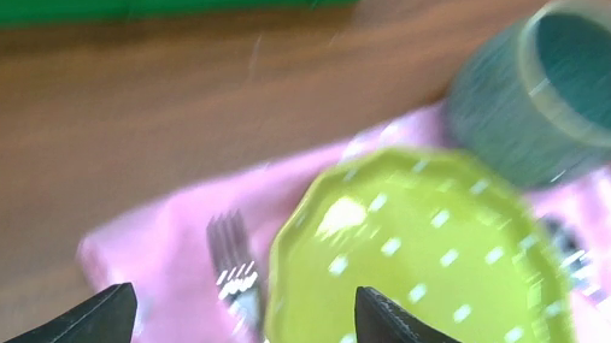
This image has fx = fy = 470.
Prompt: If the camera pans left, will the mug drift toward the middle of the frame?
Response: no

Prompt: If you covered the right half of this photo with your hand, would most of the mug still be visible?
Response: no

